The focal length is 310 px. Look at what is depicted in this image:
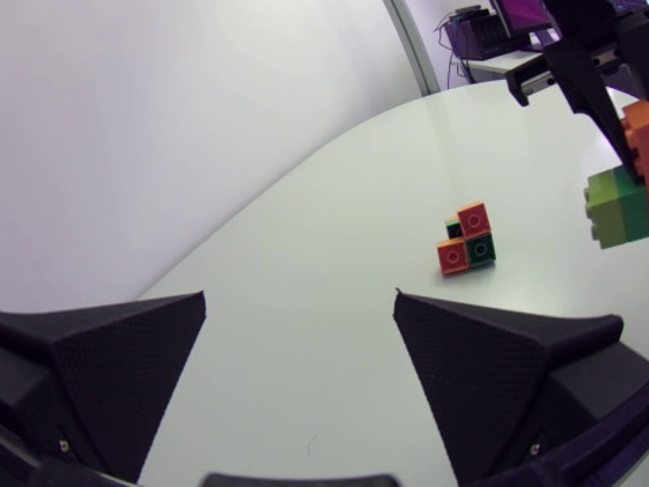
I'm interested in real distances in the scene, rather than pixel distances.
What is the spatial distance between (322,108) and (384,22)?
1.974 feet

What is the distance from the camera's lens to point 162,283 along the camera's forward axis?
0.602 meters

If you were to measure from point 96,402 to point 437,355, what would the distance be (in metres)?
0.089

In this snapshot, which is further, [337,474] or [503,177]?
[503,177]

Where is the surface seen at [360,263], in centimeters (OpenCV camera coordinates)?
(4.7, 2.6, 40.4)

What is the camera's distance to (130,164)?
56.0 cm

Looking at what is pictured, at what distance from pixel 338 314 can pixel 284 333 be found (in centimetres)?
6.9

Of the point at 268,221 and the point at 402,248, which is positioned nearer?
the point at 402,248

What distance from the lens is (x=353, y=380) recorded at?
0.270 m

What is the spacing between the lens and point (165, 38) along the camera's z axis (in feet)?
1.771

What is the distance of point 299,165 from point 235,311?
53.3 cm

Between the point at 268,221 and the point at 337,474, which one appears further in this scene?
the point at 268,221

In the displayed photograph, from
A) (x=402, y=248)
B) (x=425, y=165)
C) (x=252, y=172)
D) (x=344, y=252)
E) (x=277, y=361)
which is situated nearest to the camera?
(x=277, y=361)

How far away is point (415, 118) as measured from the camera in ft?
2.541

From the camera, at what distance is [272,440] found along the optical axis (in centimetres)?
24.3

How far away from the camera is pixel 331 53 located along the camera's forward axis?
2.936 feet

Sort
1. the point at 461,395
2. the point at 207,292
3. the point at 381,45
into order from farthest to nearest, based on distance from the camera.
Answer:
the point at 381,45 → the point at 207,292 → the point at 461,395

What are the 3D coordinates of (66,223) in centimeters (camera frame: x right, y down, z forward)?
(-53.8, -3.0, 47.7)

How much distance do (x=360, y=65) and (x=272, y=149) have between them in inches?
20.35

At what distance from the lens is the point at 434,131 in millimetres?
652

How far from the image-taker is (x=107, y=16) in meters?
0.423

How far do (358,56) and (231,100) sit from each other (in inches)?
22.46

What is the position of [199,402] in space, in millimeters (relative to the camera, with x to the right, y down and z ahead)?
(-143, 192, 308)
